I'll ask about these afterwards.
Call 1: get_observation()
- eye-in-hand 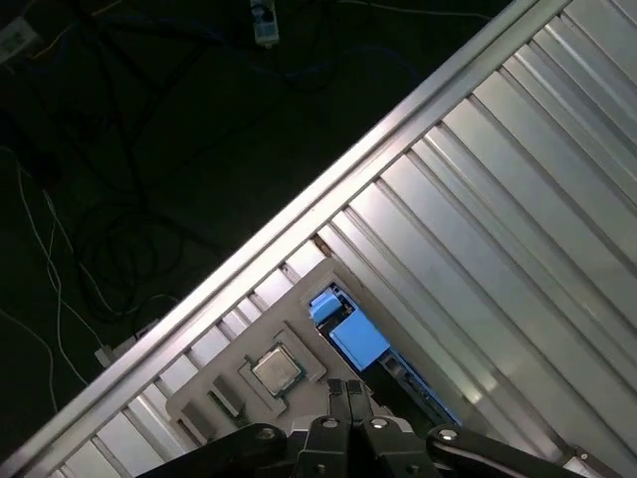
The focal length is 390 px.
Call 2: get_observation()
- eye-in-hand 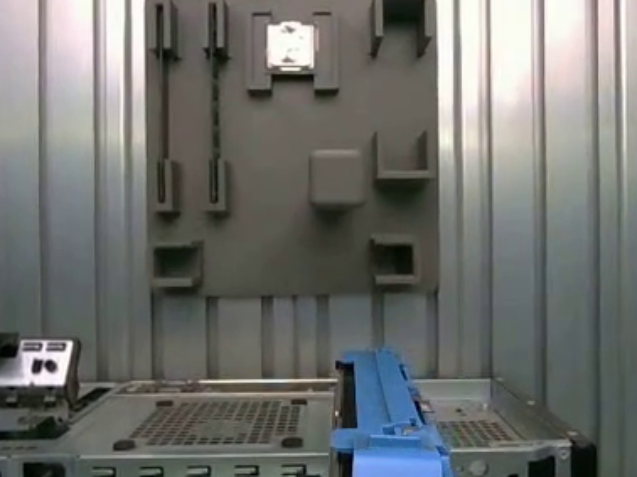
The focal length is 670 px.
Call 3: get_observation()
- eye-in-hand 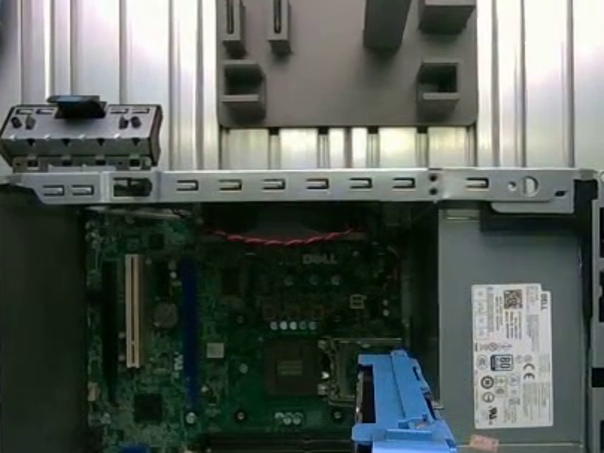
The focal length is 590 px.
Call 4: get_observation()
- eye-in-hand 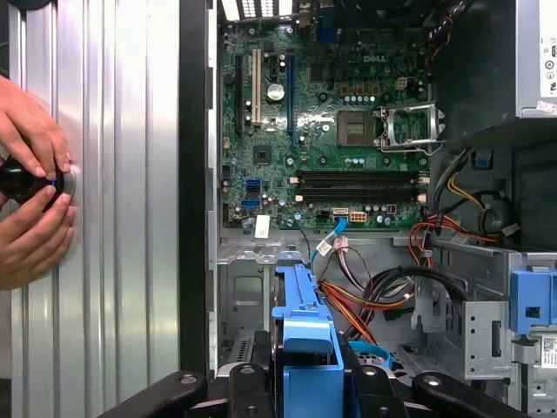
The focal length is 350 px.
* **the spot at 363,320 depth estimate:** 1 foot
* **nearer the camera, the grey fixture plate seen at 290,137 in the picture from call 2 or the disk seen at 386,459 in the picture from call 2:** the disk
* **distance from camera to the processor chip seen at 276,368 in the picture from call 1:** 1 foot
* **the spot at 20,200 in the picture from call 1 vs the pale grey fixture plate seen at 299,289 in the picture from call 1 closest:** the pale grey fixture plate seen at 299,289 in the picture from call 1
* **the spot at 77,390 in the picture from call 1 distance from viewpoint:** 4 feet
